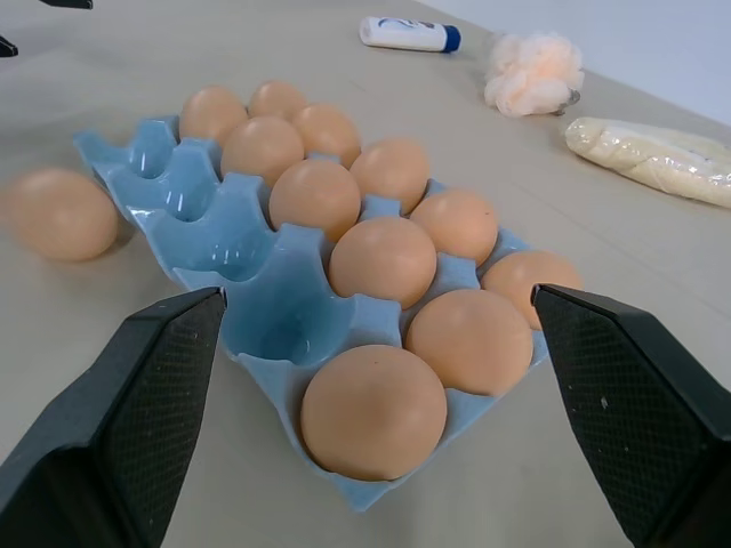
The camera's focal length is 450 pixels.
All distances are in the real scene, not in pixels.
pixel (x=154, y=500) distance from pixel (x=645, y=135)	42.9 cm
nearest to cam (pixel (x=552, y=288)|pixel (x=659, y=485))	Pixel (x=659, y=485)
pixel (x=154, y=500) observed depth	6.7 cm
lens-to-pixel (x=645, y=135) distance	36.8 cm
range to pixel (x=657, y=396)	6.3 cm
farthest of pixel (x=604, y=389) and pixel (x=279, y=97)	Pixel (x=279, y=97)
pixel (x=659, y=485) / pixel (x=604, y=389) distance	1.6 cm
